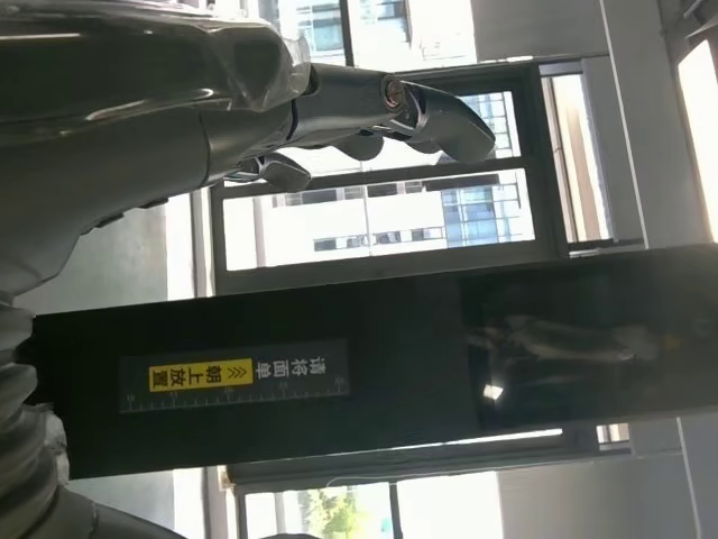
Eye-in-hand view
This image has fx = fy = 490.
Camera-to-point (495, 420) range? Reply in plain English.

The depth is 0.385 m.

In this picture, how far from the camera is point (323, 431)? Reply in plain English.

0.393 m from the camera.

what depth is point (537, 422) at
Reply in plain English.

About 0.382 m from the camera.

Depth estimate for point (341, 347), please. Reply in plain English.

Point (341, 347) sits about 0.402 m away.

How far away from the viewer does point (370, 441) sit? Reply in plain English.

0.390 m or so.

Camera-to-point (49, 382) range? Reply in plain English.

The camera is 0.411 m from point (49, 382).

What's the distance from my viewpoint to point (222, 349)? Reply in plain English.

That's 0.409 m.

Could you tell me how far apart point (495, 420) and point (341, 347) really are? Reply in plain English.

Looks like 0.138 m.

